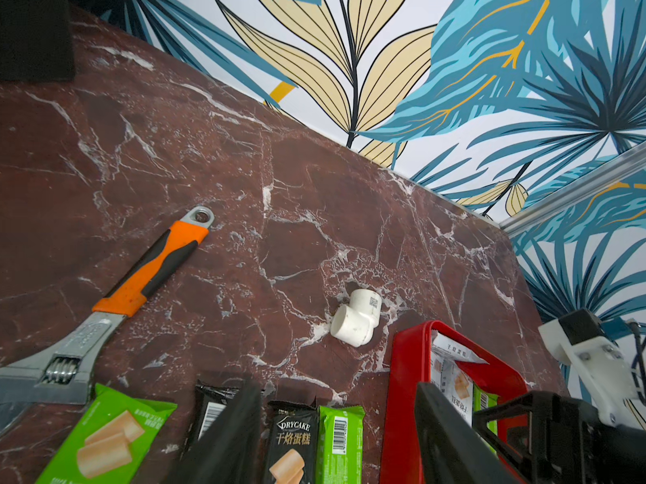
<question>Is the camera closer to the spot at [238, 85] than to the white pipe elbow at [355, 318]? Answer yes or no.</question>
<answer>No.</answer>
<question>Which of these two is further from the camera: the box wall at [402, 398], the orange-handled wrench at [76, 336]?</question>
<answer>The box wall.</answer>
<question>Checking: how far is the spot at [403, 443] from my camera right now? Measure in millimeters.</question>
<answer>Around 255 millimeters.</answer>
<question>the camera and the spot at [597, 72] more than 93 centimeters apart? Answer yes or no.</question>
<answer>No.</answer>
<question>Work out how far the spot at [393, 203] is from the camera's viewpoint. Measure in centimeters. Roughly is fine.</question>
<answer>Around 48 centimeters.</answer>
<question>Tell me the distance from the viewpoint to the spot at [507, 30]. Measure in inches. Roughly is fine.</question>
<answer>Around 14 inches.</answer>
